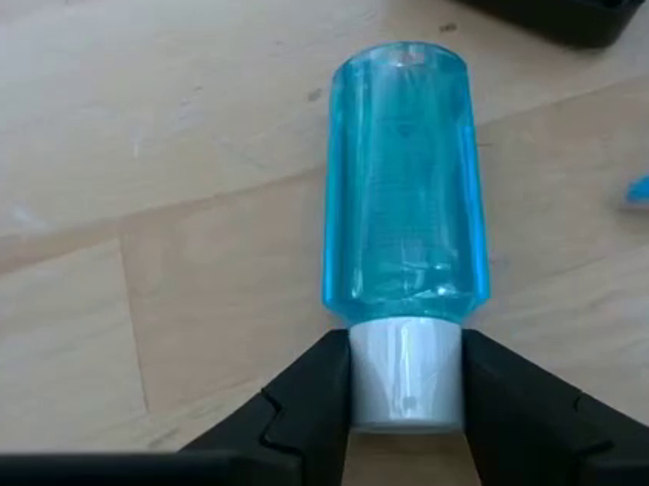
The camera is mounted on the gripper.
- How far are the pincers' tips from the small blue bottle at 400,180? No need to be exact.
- 4 cm
